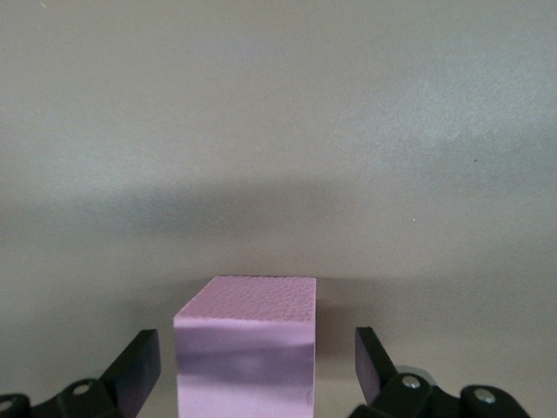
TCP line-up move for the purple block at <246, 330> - Left 3 millimeters; up 17 millimeters
